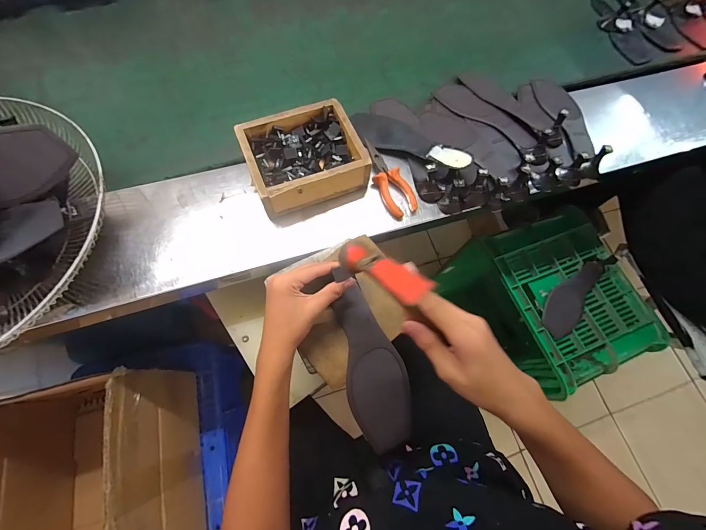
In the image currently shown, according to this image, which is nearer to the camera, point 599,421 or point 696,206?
point 696,206

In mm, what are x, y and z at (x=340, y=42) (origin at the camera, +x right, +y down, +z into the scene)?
(-28, -495, 690)

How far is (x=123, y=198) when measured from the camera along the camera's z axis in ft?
1.777

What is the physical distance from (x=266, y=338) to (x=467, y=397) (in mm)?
230

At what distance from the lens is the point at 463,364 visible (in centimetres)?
28.5

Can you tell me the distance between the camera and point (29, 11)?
2.226ft

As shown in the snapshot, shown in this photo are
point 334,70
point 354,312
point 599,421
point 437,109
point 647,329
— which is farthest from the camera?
point 599,421

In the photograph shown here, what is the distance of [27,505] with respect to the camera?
0.658 m

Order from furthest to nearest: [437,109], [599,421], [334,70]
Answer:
1. [599,421]
2. [334,70]
3. [437,109]

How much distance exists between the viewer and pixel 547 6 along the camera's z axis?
76.3cm

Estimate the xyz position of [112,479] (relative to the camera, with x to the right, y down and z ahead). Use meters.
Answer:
(-0.401, 0.358, 0.518)

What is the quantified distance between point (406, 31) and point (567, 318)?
0.757m

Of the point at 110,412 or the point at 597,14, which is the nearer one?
the point at 110,412

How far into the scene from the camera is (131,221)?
19.50 inches

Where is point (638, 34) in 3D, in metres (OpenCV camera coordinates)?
(0.667, -0.538, 0.724)

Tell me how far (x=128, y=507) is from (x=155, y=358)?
497mm

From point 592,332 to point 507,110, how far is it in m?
0.530

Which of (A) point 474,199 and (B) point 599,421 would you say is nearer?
(A) point 474,199

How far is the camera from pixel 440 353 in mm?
295

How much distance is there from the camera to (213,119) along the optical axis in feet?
2.040

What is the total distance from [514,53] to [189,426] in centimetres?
116.6

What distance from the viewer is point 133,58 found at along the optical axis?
2.117 feet

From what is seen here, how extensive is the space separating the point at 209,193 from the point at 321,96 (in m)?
0.312
